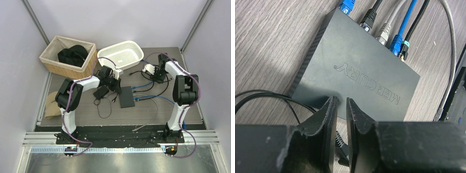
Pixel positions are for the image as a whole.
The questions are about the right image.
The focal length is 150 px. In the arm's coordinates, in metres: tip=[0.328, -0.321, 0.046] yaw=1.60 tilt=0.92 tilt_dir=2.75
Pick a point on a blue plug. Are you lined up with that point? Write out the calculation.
Blue plug: at (349, 0)
Spot straight below the gripper: (336, 99)
Offset right in the picture ≈ 0.017 m
Offset up in the picture ≈ 0.106 m
Picture right, in the arm's axes = (cos(yaw), sin(yaw)) = (cos(1.60), sin(1.60)) = (-0.029, 1.000)
Picture up, in the arm's axes = (-sin(yaw), cos(yaw)) = (-1.000, -0.029)
Move = offset right × picture right + offset up × picture up = 0.017 × (-0.029, 1.000) + 0.106 × (-1.000, -0.029) = (-0.106, 0.014) m
New position = tip + move = (0.328, -0.321) + (-0.106, 0.014) = (0.222, -0.307) m
Distance to move = √((-0.106)² + 0.014²) = 0.107 m
Lined up (within 0.02 m)? 0.107 ≥ 0.02, so no
